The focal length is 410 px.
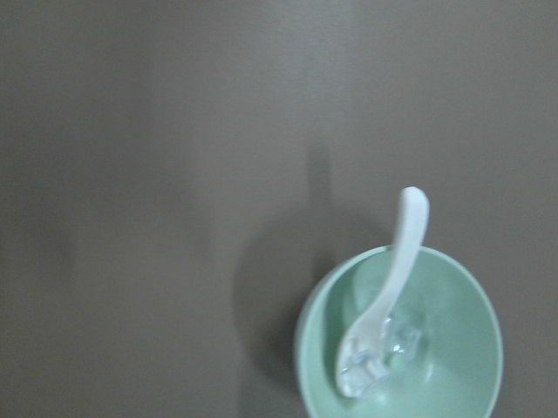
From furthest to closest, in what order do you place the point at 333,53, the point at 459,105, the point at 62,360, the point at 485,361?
the point at 459,105
the point at 333,53
the point at 485,361
the point at 62,360

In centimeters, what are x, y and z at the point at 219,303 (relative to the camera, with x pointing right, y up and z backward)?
(-3.9, -6.0, -26.5)

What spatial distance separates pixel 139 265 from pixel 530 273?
308mm

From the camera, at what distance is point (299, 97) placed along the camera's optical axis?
291 mm

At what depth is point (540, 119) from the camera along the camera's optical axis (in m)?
0.351

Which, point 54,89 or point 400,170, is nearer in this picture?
point 54,89

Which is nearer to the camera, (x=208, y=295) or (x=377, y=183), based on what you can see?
(x=208, y=295)

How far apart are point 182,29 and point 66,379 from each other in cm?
23.2

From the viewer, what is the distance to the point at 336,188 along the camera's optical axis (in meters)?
0.294

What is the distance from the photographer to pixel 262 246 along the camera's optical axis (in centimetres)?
27.6

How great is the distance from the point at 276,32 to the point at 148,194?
14.6 centimetres

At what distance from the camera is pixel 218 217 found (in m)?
0.269

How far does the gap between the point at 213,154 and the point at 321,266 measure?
10.8cm

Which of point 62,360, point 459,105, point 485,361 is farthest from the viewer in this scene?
point 459,105

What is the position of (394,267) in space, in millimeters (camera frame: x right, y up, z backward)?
(68, -33, -241)

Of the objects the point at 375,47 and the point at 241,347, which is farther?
the point at 375,47

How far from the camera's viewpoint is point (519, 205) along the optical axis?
0.338 metres

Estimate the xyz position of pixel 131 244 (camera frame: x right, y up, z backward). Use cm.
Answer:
(-9.2, -2.0, -25.3)

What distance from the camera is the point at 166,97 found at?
266mm

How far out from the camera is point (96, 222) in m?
0.249

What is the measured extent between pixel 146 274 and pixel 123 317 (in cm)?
2.9

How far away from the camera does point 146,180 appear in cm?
25.8

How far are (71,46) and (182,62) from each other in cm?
6.7
